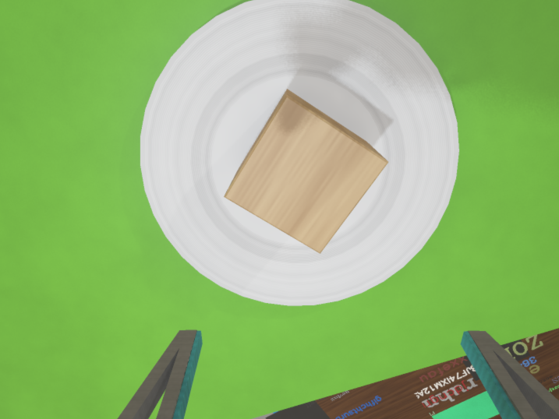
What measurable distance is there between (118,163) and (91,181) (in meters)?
0.024

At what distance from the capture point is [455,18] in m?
0.231

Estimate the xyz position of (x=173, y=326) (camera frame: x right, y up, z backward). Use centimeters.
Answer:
(-8.6, -9.5, -31.2)

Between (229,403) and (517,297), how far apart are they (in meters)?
0.252

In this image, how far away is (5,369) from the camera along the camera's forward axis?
33.2 cm

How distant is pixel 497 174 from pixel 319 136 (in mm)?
148

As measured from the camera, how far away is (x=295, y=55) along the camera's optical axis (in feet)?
0.763

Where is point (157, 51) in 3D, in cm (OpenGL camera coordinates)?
(-7.6, 9.9, -24.2)

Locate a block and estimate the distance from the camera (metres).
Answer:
(305, 173), 0.198 metres

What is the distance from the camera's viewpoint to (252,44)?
0.228 meters

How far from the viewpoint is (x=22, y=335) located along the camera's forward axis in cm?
31.9

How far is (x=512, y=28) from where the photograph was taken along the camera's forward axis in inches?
9.15

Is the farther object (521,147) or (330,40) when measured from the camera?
(521,147)

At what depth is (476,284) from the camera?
11.51 inches

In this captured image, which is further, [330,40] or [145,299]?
[145,299]

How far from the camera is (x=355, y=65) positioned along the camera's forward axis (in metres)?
0.232

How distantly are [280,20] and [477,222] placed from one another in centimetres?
19.1

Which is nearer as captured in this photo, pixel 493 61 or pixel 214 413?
pixel 493 61

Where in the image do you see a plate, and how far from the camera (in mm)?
(234, 107), 248 mm
